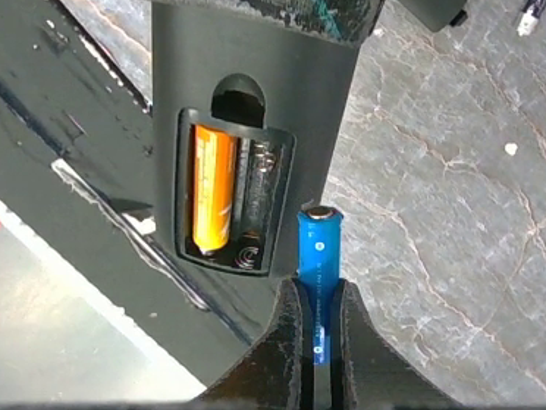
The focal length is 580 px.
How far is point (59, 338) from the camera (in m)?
0.40
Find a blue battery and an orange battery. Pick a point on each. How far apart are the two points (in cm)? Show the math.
Blue battery: at (319, 225), depth ≈ 13.3 cm
Orange battery: at (213, 174), depth ≈ 14.2 cm
Gap across the image ≈ 2.9 cm
Depth gap = 14.2 − 13.3 = 0.9 cm
Total distance = √(gap across the image² + depth gap²) = √(2.9² + 0.9²) = 3.0 cm
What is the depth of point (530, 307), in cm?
37.3
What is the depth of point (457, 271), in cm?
36.1
